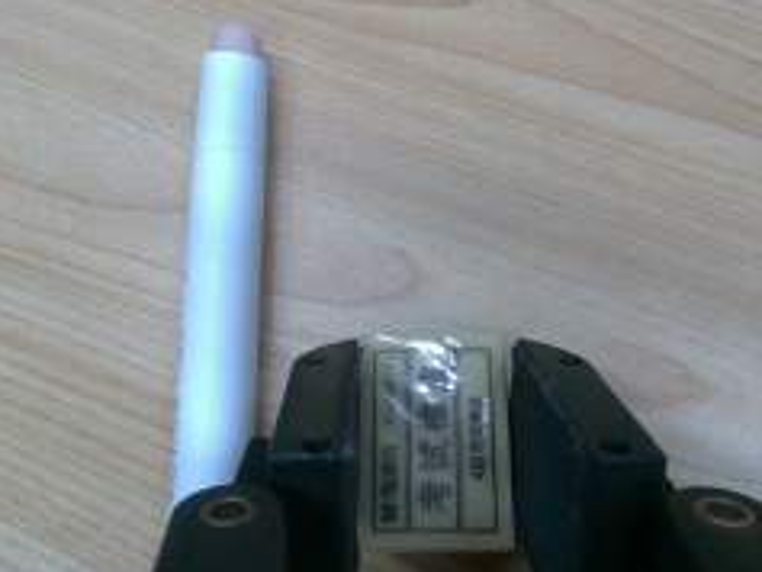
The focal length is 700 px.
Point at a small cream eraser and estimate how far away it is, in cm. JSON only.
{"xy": [432, 438], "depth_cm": 9.2}
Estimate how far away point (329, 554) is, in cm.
7.6
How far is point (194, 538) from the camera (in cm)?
6.6
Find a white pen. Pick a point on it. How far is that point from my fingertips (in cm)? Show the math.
Where the fingertips would meet: at (420, 412), depth ≈ 11.2 cm
White pen: at (217, 252), depth ≈ 11.5 cm
Forward = object depth - fingertip depth = 11.5 - 11.2 = 0.3 cm
Right of the fingertips ≈ -3.3 cm
Down from the fingertips ≈ -2.6 cm
Total distance = sqrt(forward^2 + right^2 + down^2) = sqrt(0.3^2 + (-3.3)^2 + (-2.6)^2) = 4.2 cm
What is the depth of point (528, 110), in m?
0.13
